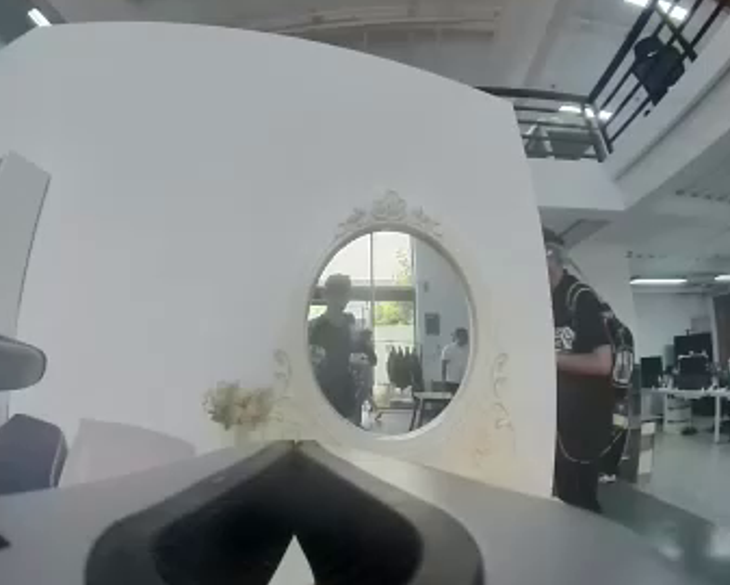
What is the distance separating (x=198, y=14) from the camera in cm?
348.4

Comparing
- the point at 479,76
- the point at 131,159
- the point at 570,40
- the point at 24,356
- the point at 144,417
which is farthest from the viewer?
the point at 479,76

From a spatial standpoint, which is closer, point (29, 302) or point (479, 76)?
point (29, 302)

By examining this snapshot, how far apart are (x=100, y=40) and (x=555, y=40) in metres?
5.084

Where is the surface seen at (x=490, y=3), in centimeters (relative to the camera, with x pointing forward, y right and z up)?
(377.3, 202.9, 415.4)

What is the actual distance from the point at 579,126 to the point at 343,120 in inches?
130.25

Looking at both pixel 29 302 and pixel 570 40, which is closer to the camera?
pixel 29 302

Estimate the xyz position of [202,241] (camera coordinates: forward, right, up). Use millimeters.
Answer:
(932, -507, 160)

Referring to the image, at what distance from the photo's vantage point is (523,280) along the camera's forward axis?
0.924m

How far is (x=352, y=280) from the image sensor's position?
3.079ft

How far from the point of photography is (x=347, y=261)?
943mm

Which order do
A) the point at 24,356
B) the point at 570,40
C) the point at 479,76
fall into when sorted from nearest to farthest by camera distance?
the point at 24,356
the point at 570,40
the point at 479,76

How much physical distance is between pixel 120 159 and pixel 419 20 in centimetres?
503.6

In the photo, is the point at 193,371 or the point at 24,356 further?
the point at 193,371

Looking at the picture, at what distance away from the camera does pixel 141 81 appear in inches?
43.18

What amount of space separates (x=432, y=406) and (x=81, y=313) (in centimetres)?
119.5

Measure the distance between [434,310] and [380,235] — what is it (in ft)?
0.885

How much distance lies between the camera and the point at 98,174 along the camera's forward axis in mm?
990

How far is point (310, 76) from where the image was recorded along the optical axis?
1.081 meters

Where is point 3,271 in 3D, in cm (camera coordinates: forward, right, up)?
(81.1, -141.1, 6.8)

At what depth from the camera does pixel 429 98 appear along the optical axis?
3.483ft

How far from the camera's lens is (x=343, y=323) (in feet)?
3.003

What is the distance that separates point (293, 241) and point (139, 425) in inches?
30.02
